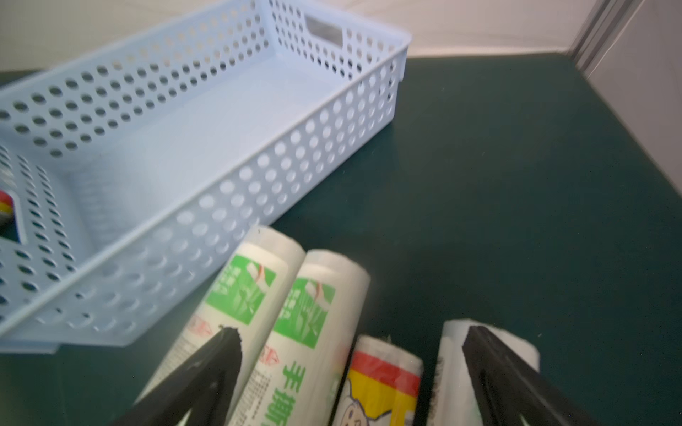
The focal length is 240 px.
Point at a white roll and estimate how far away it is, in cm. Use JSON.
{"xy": [290, 391], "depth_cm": 11.5}
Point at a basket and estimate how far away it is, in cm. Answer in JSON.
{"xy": [169, 141], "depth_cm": 29.0}
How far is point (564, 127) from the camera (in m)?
0.267
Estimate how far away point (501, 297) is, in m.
0.176
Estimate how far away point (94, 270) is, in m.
0.126
